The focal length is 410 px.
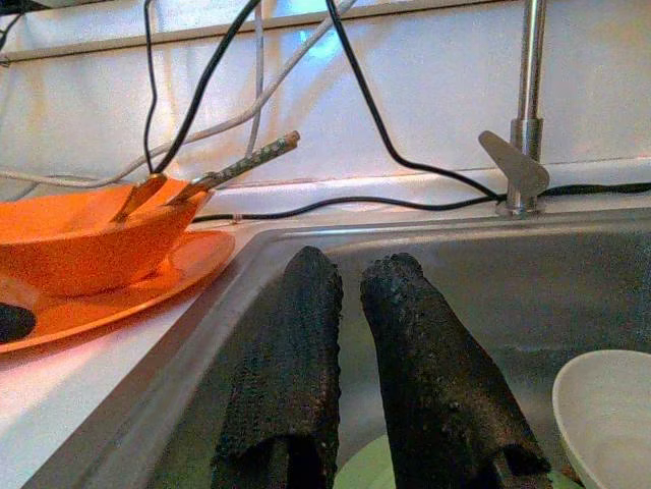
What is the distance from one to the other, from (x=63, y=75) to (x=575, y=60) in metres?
0.529

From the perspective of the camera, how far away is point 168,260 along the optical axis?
1.105 feet

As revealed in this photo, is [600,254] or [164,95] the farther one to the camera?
[164,95]

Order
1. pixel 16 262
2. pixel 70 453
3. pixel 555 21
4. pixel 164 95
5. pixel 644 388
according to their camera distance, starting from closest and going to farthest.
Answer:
pixel 70 453 < pixel 16 262 < pixel 644 388 < pixel 555 21 < pixel 164 95

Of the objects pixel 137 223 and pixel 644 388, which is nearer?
pixel 137 223

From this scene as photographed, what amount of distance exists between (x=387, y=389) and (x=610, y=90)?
0.451 meters

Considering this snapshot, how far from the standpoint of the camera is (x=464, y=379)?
0.202 feet

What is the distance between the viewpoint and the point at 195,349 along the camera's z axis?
0.219 meters

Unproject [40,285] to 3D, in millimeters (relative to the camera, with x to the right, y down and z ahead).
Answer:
(-180, 30, 258)

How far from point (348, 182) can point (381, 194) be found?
3.9 cm

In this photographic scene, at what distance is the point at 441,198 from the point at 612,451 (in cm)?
25.1

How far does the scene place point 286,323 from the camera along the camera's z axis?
0.237 feet

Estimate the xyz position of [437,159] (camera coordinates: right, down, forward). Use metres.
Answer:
(0.121, -0.084, 0.435)

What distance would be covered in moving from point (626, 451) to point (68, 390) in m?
0.344

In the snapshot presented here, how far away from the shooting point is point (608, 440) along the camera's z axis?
28.0 centimetres

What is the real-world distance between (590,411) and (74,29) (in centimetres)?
57.8

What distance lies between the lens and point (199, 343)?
226 millimetres

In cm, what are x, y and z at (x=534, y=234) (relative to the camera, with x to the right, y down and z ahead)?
(18.2, -0.3, 35.1)

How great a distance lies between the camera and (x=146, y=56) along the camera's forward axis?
1.333 ft

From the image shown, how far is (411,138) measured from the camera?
1.407 feet

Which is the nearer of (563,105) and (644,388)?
(644,388)

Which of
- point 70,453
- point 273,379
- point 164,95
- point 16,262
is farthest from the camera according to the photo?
point 164,95

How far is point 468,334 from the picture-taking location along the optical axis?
2.87 inches
